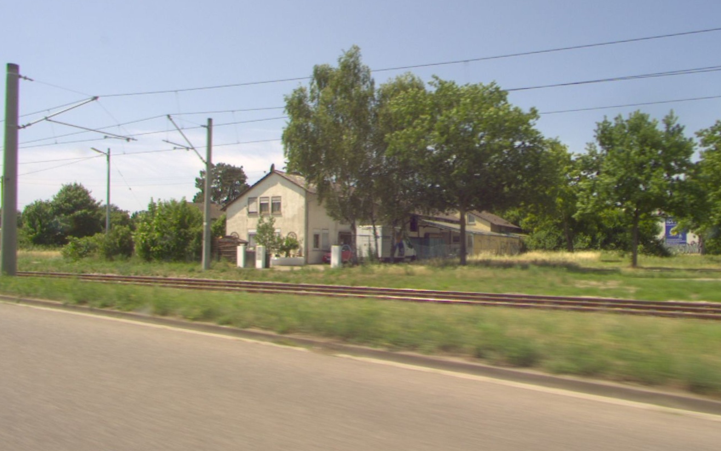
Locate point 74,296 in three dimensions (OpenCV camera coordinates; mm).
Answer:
(-5776, 1385, 11587)

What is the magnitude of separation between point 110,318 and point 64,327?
0.91 metres

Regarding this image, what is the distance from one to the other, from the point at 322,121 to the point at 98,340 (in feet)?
79.9

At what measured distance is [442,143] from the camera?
28.4 metres

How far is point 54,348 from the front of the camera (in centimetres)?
754

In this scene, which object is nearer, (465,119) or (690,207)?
(465,119)

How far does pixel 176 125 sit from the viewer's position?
2529 cm

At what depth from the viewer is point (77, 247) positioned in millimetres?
41782

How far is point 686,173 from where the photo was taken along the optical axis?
30.5m

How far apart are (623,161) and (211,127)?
23.4 metres

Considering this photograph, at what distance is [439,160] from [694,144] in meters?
15.6

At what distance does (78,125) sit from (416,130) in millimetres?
15197

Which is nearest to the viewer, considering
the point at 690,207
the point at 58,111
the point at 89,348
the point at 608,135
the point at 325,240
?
the point at 89,348

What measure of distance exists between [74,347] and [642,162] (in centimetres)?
3375

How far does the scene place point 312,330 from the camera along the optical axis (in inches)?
297

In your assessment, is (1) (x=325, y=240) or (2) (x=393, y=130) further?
(1) (x=325, y=240)

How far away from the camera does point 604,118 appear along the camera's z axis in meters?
34.5

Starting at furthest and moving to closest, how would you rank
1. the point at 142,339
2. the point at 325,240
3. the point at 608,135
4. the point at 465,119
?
1. the point at 325,240
2. the point at 608,135
3. the point at 465,119
4. the point at 142,339

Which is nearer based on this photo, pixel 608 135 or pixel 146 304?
pixel 146 304

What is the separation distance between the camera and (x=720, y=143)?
118 ft

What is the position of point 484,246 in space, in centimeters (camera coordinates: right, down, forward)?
(1331, 216, 5644)

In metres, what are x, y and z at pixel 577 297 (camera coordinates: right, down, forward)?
(7.19, 2.30, 17.12)

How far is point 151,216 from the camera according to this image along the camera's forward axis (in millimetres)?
39196
